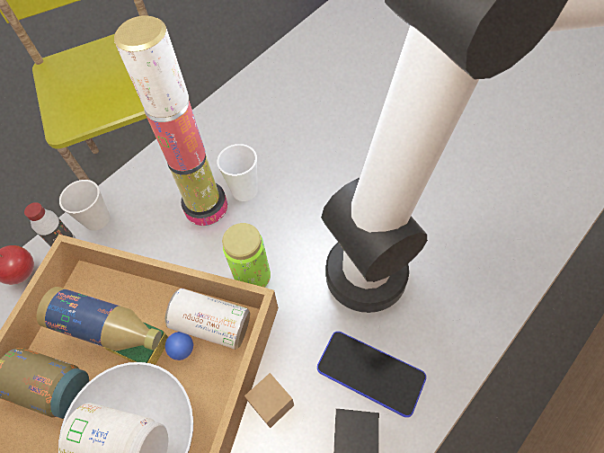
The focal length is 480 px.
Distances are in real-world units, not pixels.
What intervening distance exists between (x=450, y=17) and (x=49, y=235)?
0.74m

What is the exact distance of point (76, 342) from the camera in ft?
2.61

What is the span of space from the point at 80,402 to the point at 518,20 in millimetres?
717

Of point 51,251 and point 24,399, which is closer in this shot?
point 24,399

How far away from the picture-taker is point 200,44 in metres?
2.27

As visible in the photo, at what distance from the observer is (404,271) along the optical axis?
0.80 metres

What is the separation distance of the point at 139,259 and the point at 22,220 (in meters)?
1.29

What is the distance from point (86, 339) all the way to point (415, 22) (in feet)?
2.02

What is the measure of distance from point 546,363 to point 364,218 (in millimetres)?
1093

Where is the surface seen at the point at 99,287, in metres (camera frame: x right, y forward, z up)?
(-0.365, 0.847, -0.109)

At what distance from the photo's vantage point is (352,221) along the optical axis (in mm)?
665

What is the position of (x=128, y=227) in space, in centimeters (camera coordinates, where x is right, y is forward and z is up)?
(-33.5, 91.3, -0.3)

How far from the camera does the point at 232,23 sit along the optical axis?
2336mm

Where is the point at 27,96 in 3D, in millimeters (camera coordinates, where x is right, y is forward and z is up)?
(-1267, 2150, 599)

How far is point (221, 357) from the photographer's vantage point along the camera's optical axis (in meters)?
0.77

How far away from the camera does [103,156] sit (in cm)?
193.6

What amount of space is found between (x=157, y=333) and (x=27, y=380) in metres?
0.20

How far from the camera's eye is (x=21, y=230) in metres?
1.77

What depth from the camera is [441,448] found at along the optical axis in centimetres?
133.4
